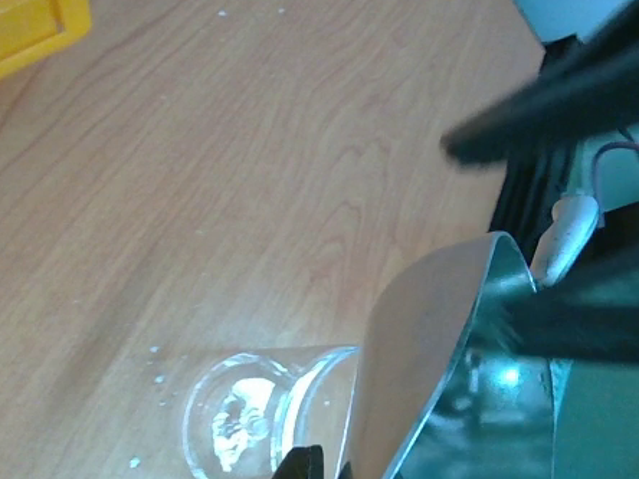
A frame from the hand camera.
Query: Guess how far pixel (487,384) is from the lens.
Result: About 0.137 metres.
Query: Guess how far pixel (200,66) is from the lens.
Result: About 0.334 metres.
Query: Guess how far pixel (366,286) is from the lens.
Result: About 0.390 metres.
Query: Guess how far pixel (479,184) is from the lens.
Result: About 0.501 metres.
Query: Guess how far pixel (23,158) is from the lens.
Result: About 0.263 metres.
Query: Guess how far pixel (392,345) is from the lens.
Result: About 0.101 metres.
